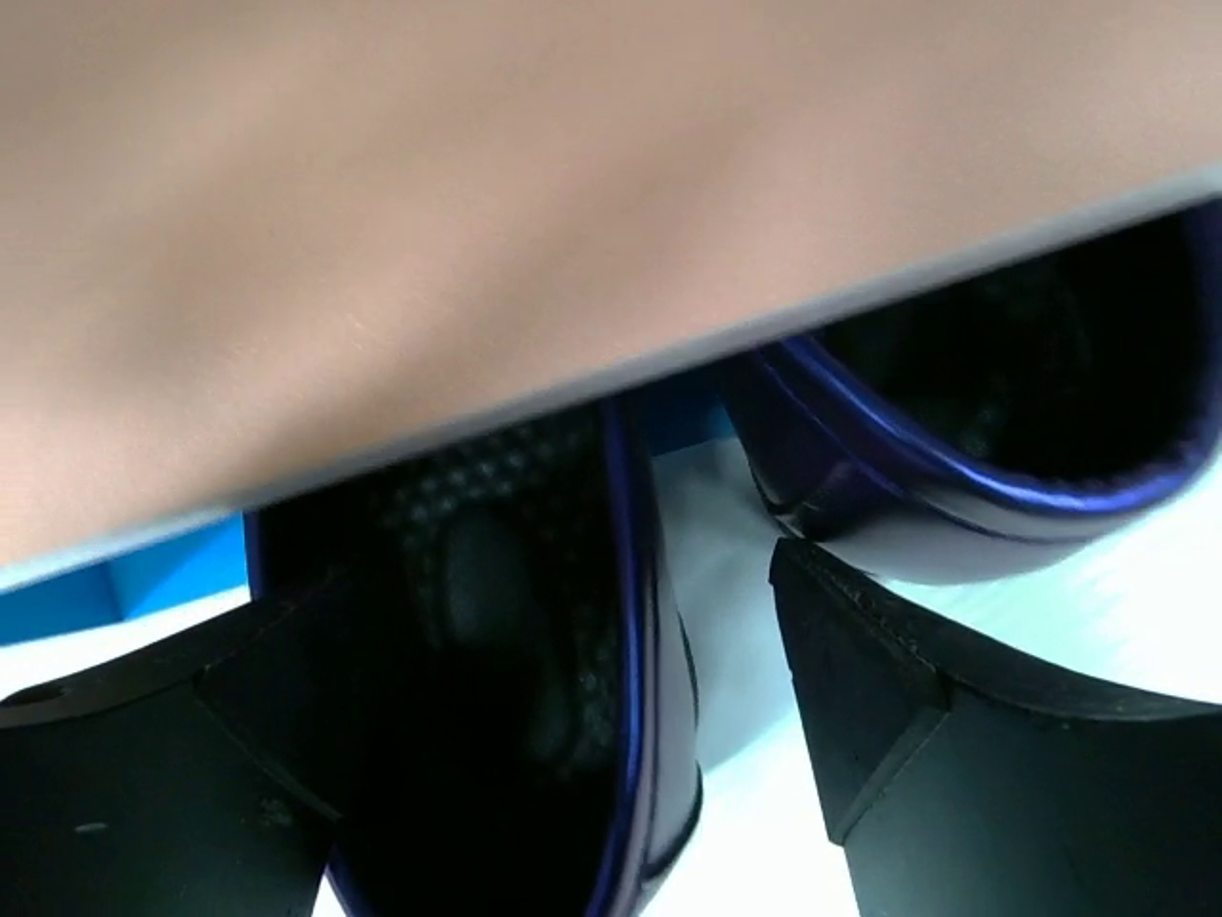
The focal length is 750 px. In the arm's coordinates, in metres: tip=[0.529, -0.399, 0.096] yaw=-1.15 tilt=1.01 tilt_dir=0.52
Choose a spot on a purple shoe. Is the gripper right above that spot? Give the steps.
Purple shoe: pixel (888, 415)
Going straight down, the gripper lands at: (600, 551)
Error right in the picture ≈ 0.050 m
Error up in the picture ≈ 0.017 m
Picture right, in the arm's axes = (cos(yaw), sin(yaw)) = (cos(-1.15), sin(-1.15)) = (0.408, -0.913)
Picture up, in the arm's axes = (-sin(yaw), cos(yaw)) = (0.913, 0.408)
Move = error right × picture right + error up × picture up = 0.050 × (0.408, -0.913) + 0.017 × (0.913, 0.408) = (0.036, -0.039) m
Target = tip + move = (0.529, -0.399) + (0.036, -0.039) = (0.565, -0.438) m
Distance to move = √(0.036² + (-0.039)²) = 0.053 m
Lined up (within 0.02 m)? 0.053 ≥ 0.02, so no
